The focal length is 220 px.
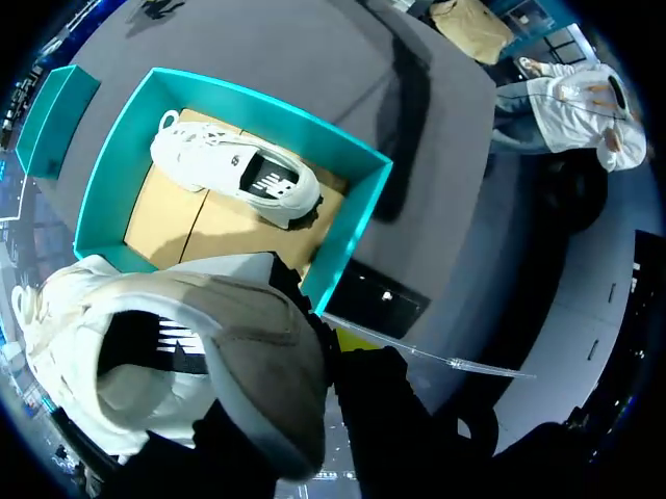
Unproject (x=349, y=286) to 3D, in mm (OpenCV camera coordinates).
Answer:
(42, 66, 383)

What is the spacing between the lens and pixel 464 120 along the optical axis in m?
0.390

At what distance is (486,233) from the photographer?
1.361 metres

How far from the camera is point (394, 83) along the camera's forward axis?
0.354m

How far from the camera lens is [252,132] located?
1.029ft

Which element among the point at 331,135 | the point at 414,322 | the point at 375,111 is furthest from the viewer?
the point at 414,322

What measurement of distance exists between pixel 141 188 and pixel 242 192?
10.17 inches

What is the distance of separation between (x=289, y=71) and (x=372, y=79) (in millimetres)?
166

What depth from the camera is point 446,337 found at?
1392 mm

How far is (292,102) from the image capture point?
0.329 meters

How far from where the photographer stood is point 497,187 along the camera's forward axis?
134.3cm

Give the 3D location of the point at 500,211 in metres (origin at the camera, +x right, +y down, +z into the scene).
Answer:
(1.426, -0.304, 1.367)

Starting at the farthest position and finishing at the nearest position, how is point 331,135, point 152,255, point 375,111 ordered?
point 375,111, point 152,255, point 331,135

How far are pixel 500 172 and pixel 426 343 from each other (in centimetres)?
152.4

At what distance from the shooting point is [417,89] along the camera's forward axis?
1.193 feet

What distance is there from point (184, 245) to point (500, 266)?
6.652 ft

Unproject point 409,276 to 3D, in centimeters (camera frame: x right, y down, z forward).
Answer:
(16.2, 5.3, 40.3)

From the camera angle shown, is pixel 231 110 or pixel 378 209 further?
pixel 378 209

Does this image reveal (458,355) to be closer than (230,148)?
No

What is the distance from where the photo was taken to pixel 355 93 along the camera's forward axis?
0.345m

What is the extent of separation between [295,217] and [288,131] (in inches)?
4.58

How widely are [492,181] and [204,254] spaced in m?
1.915

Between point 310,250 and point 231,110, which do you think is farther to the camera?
point 310,250
